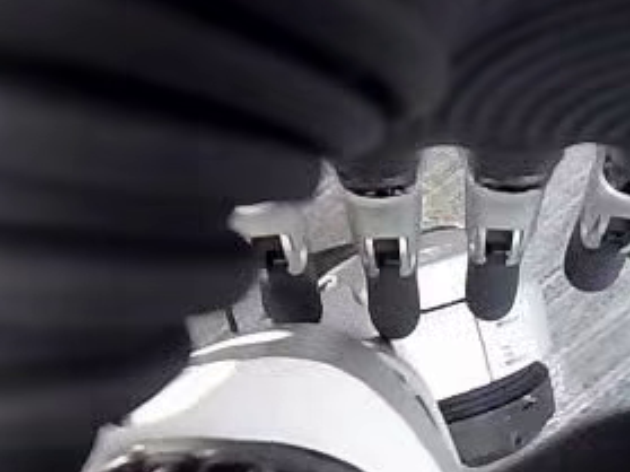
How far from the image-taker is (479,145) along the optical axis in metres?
0.101

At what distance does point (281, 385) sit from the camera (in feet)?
0.664

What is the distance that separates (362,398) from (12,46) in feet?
0.575

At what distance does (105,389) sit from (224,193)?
22 millimetres

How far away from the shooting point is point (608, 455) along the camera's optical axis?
0.239 ft

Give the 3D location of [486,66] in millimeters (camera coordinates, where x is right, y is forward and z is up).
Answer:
(20, 82, 19)

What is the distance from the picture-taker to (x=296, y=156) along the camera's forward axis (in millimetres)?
69

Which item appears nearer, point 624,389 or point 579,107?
point 579,107

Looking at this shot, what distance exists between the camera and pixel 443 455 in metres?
0.257

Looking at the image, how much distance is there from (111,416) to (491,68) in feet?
0.186

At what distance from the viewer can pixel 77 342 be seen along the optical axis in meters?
0.063

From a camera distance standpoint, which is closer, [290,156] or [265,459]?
[290,156]

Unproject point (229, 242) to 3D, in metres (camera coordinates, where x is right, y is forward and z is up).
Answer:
(-0.008, 0.067, -0.001)

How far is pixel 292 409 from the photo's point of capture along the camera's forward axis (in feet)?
0.633

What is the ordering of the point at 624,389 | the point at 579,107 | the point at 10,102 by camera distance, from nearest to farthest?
the point at 10,102
the point at 579,107
the point at 624,389

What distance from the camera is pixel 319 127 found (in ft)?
0.230

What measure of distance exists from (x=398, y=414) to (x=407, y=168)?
0.124 m

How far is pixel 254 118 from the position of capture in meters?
0.064

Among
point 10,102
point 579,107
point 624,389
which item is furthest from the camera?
point 624,389

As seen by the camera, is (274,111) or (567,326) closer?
(274,111)

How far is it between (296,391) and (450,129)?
123 mm

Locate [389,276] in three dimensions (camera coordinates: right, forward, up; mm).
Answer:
(18, 165, -10)
